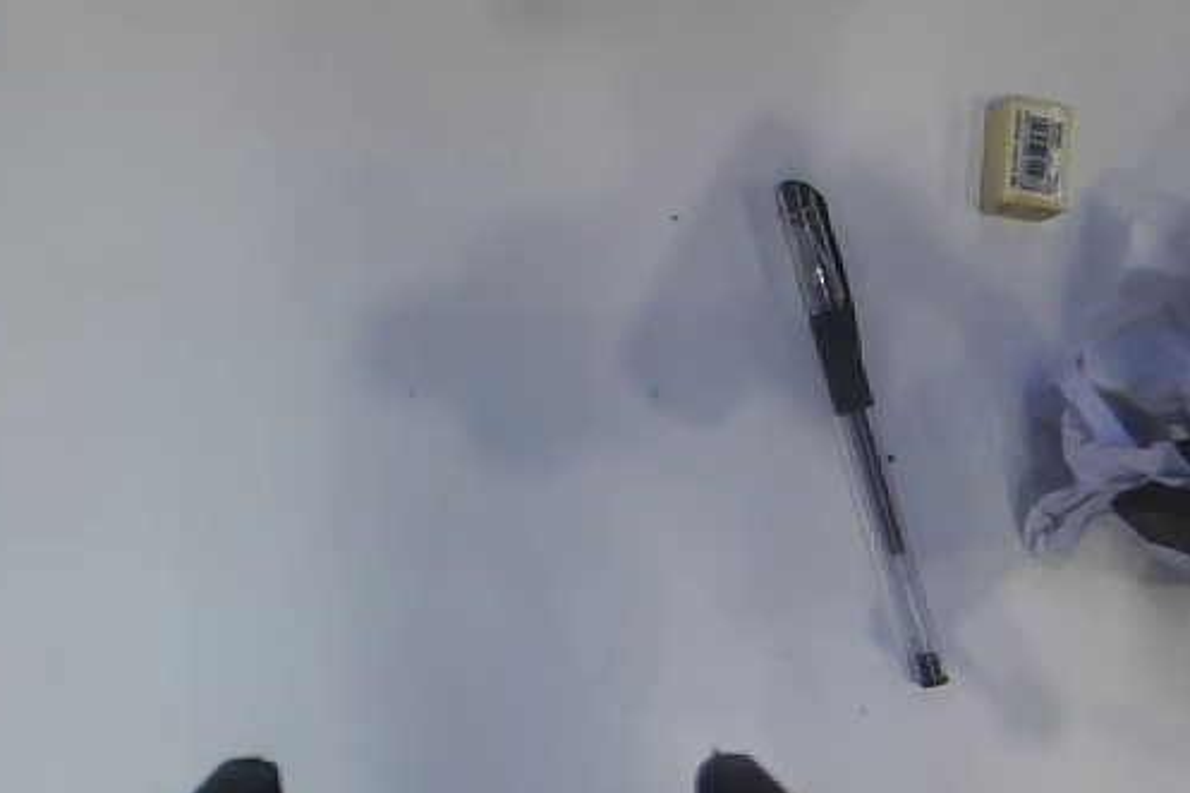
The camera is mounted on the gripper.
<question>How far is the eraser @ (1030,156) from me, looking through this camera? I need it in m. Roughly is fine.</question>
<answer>The camera is 0.35 metres from the eraser @ (1030,156).</answer>
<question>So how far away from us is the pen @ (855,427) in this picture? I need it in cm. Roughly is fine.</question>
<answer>34 centimetres, roughly.</answer>
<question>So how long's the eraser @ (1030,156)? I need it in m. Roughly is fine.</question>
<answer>I'd put the eraser @ (1030,156) at 0.04 metres.</answer>
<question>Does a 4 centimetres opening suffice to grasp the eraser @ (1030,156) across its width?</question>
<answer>yes</answer>
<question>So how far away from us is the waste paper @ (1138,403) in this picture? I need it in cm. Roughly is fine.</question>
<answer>It's 34 centimetres away.</answer>
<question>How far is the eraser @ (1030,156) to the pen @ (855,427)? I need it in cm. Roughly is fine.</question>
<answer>~10 centimetres</answer>
